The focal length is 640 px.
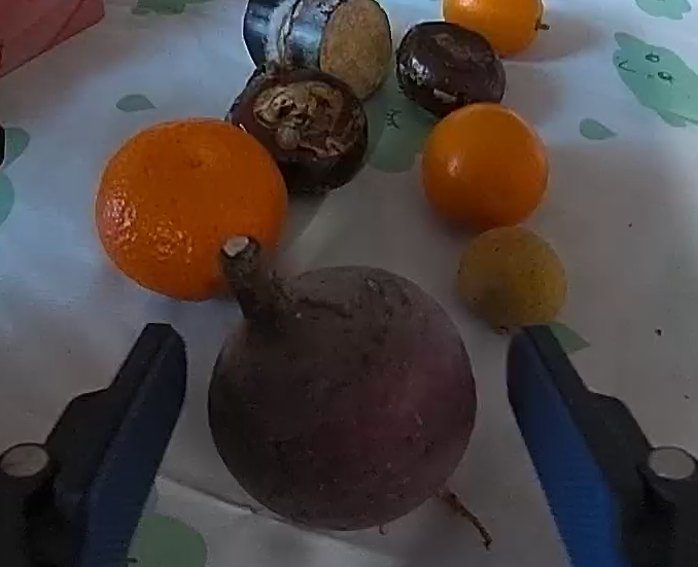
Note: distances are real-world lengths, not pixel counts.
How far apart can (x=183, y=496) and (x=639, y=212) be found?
15.3cm

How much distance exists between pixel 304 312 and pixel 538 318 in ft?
0.229

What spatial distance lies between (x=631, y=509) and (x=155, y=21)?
0.823 feet

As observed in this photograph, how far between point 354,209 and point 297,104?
0.034 meters

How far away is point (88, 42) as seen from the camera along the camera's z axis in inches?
9.19

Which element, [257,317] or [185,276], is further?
[185,276]

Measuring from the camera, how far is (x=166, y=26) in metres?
0.241

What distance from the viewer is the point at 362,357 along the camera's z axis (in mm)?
99

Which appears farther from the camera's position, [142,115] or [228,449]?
[142,115]

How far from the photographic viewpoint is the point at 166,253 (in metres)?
0.138

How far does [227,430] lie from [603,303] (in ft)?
0.352

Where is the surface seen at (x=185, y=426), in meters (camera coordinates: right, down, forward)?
(-0.036, 0.033, 0.137)

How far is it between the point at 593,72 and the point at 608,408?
0.184 meters

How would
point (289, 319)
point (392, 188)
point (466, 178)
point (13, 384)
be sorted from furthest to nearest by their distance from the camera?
point (392, 188) > point (466, 178) > point (13, 384) > point (289, 319)

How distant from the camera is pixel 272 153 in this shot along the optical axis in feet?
0.557

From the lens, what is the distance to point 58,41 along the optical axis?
23.4 cm

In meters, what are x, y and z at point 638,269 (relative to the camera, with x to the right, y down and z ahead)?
(0.083, -0.002, 0.169)

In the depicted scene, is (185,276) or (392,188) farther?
(392,188)

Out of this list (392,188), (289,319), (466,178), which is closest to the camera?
(289,319)

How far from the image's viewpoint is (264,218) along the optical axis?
0.146 meters

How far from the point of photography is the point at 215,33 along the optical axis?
0.777 ft

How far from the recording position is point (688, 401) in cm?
14.3

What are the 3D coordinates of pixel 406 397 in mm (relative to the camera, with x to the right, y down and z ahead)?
(9, 18, 99)
